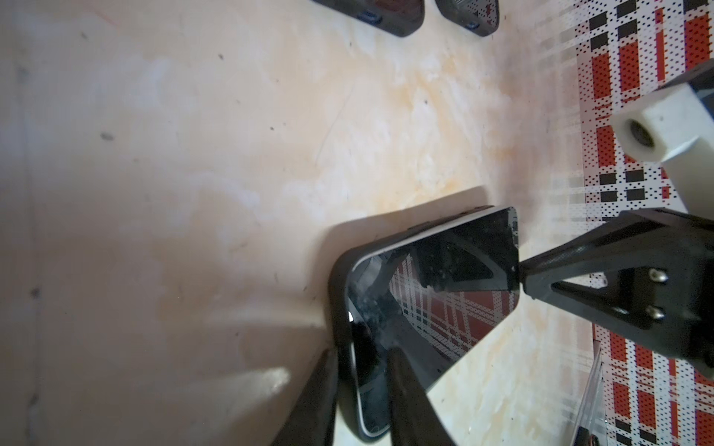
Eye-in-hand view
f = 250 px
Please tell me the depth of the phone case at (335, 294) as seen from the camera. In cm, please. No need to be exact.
9 cm
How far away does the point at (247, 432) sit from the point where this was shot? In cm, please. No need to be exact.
8 cm
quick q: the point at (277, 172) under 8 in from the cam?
Yes
